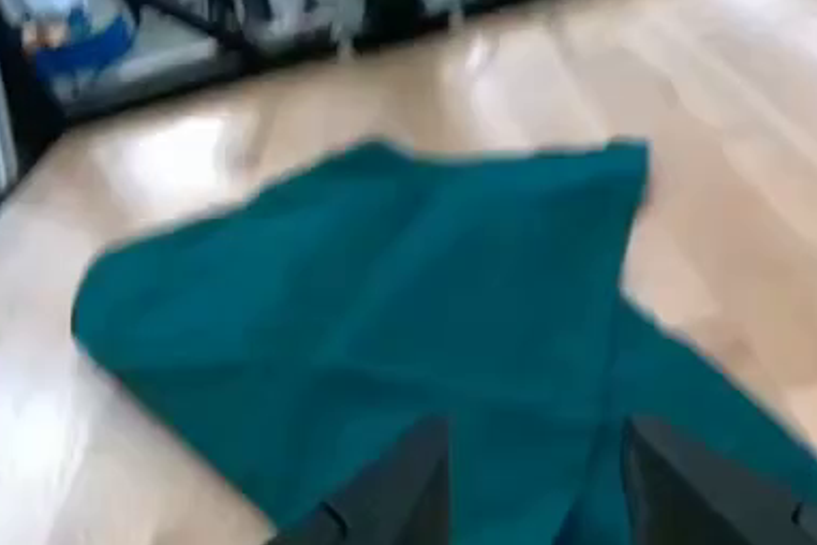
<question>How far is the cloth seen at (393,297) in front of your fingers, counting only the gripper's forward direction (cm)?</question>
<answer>about 23 cm</answer>
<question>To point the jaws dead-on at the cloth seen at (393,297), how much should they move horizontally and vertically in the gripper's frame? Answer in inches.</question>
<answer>left: 2 in, then down: 2 in</answer>
